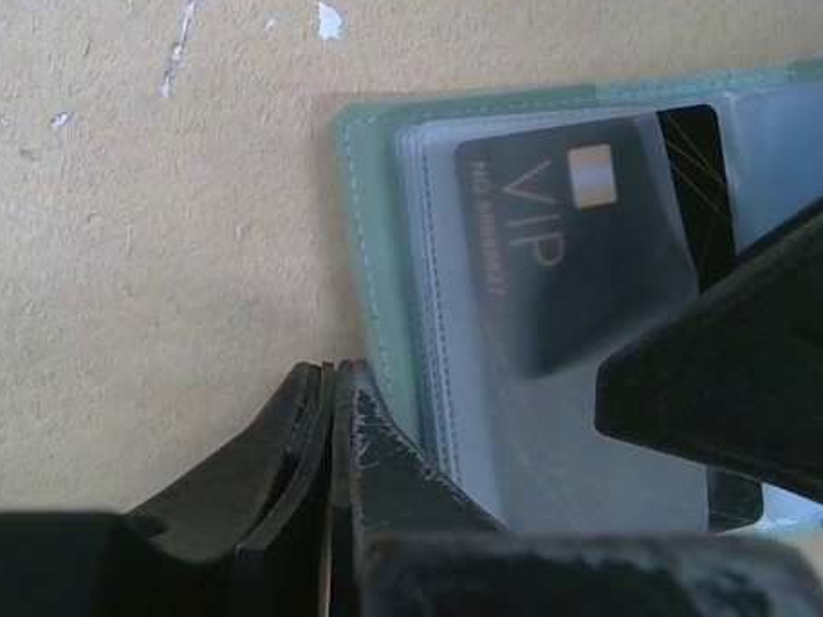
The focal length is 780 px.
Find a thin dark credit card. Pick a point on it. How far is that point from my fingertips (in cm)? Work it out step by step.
Where the fingertips would meet: at (335, 380), depth ≈ 14.8 cm
Thin dark credit card: at (585, 264), depth ≈ 14.8 cm
Forward = object depth − fingertip depth = 14.8 − 14.8 = 0.0 cm
Right of the fingertips ≈ 4.8 cm
Down from the fingertips ≈ -2.2 cm
Distance = √(forward² + right² + down²) = √(0.0² + 4.8² + (-2.2)²) = 5.3 cm
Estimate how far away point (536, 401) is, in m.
0.149
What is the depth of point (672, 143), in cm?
14.9
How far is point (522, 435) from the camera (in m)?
0.150
